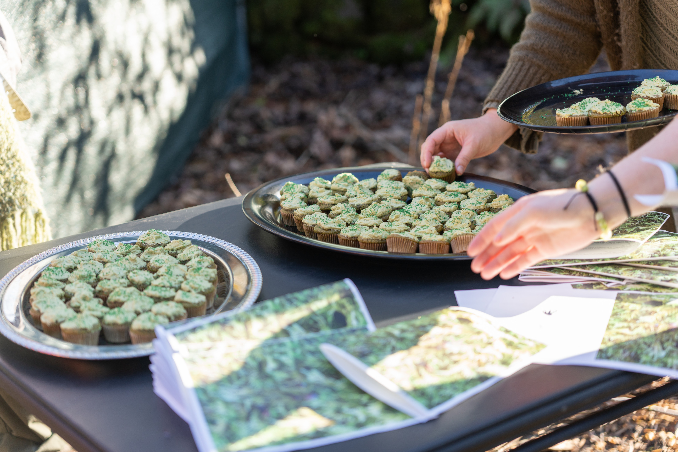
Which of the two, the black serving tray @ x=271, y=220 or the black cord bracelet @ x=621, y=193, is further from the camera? The black serving tray.
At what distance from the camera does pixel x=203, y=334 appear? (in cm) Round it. Around 83 cm.
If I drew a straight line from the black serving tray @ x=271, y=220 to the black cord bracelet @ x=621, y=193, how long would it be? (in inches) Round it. Around 21 in.
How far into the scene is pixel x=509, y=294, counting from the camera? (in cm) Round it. Around 99 cm.
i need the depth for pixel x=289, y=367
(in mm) Around 829 mm.
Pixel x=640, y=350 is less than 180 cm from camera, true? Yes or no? Yes.
